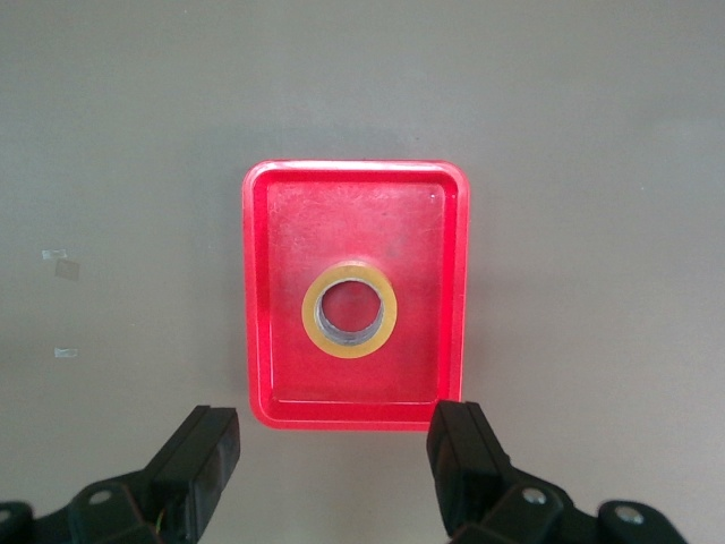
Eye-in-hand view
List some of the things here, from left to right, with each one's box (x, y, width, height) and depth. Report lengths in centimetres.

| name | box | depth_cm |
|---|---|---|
| red plastic tray | [242, 161, 227, 270] | 51.3 |
| yellow tape roll | [301, 262, 97, 96] | 52.1 |

